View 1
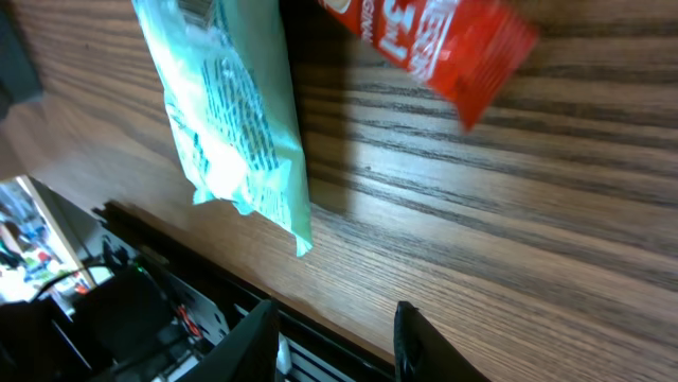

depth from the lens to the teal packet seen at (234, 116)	12.3 cm
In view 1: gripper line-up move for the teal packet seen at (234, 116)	3.6 cm left, 4.4 cm up
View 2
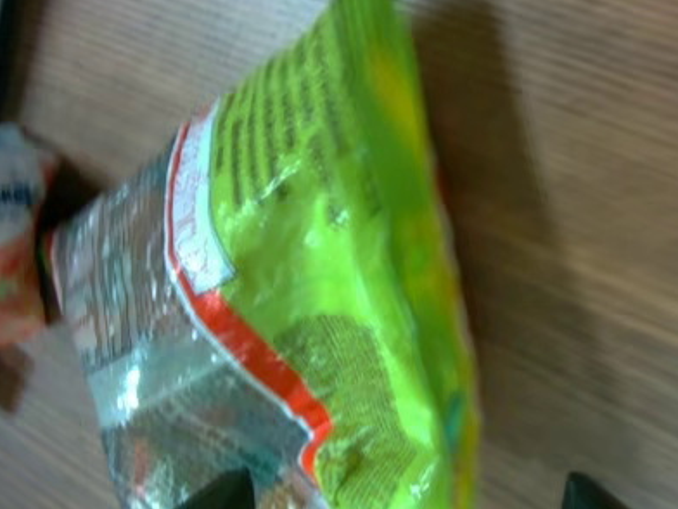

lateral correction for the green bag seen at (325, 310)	left
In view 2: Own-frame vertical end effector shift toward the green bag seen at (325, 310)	up
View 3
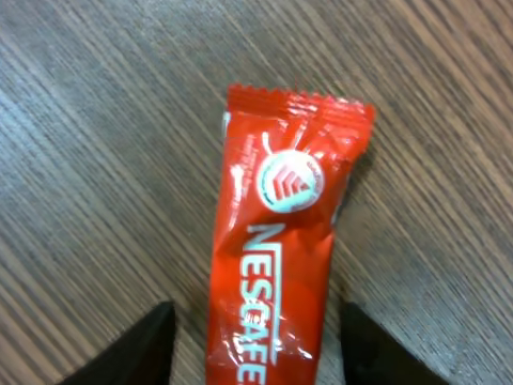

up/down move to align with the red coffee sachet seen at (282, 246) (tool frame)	2.9 cm up
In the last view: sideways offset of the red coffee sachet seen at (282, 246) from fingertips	0.6 cm right
